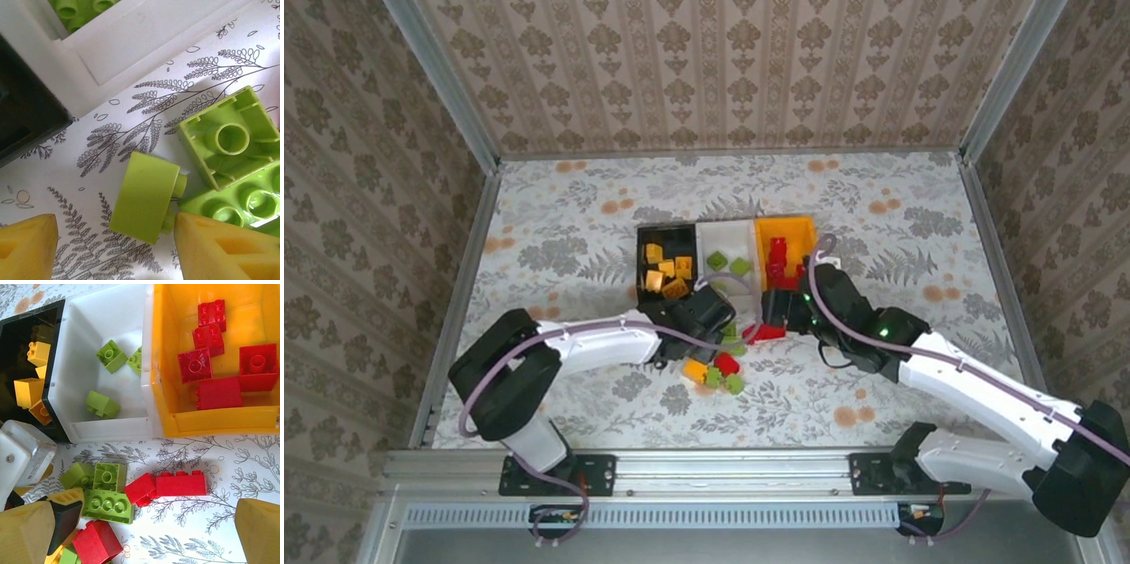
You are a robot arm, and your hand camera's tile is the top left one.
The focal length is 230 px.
the small green lego seen at (144, 196) real-world length: 32 millimetres.
object width the small green lego seen at (144, 196): 19 millimetres.
the small green lego seen at (144, 196) vs the bench seen at (98, 134) nearer: The small green lego.
the white bin seen at (156, 34) distance from lens: 82 millimetres.
